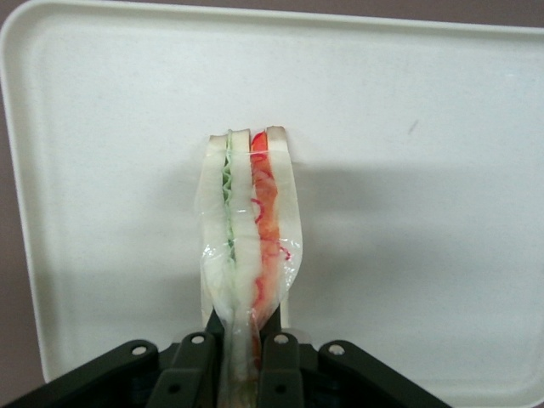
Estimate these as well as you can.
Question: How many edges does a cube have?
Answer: Twelve edges.

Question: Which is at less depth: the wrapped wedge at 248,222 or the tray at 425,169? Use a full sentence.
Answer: The wrapped wedge at 248,222 and the tray at 425,169 differ in depth, and the closer of them is the wrapped wedge.

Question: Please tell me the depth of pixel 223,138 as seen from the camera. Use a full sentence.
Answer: Seen from the camera, pixel 223,138 lies at a depth of 199 millimetres.

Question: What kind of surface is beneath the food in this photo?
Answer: It is a plain white tray with rounded corners and a raised rim.

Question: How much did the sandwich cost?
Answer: The photo can't tell.

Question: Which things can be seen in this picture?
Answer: A sandwich in clear wrapping, a white tray and a black gripper are in view.

